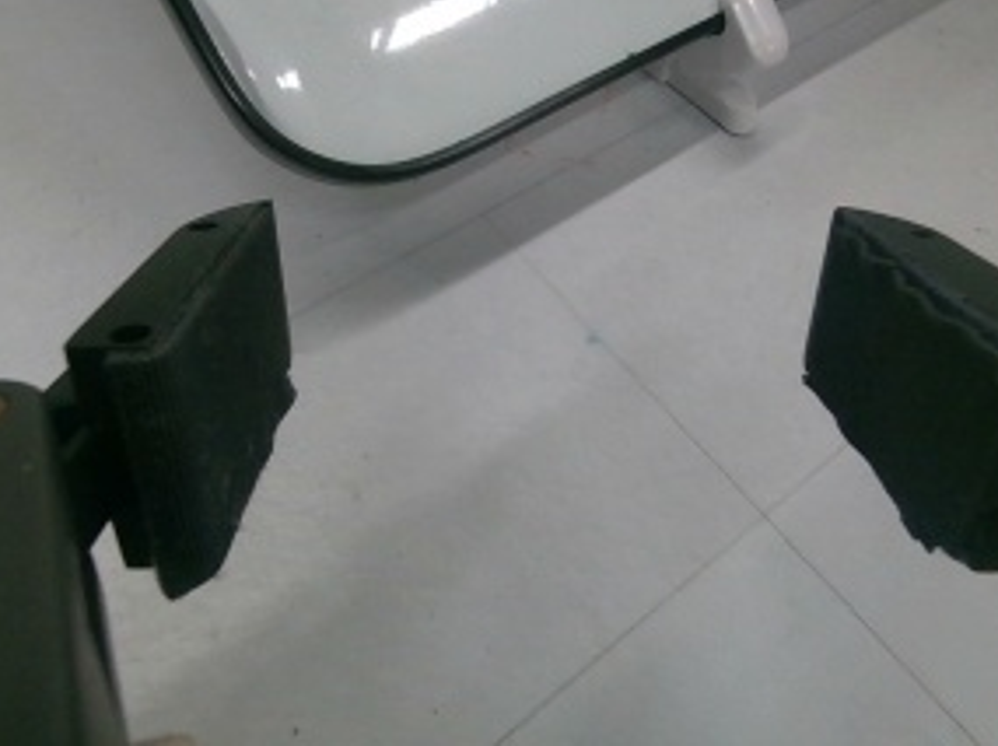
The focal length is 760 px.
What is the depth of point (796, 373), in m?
0.163
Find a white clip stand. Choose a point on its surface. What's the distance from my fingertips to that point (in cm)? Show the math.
Where the fingertips would meet: at (538, 293), depth ≈ 10.8 cm
White clip stand: at (709, 71), depth ≈ 19.3 cm
Forward = object depth − fingertip depth = 19.3 − 10.8 = 8.5 cm
Right of the fingertips ≈ 4.7 cm
Down from the fingertips ≈ -6.0 cm
Straight-line distance = √(forward² + right² + down²) = √(8.5² + 4.7² + (-6.0)²) = 11.4 cm
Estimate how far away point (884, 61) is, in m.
0.221
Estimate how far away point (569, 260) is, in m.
0.177
